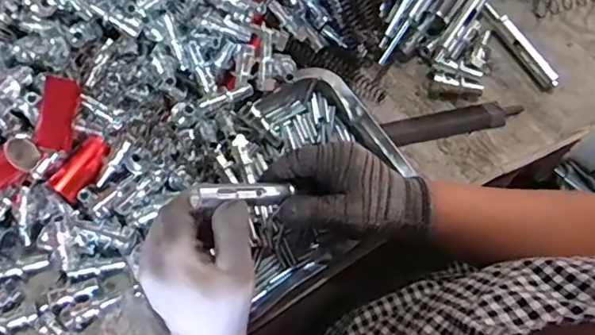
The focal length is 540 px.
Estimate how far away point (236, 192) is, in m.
0.401
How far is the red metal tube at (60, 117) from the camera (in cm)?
45.3
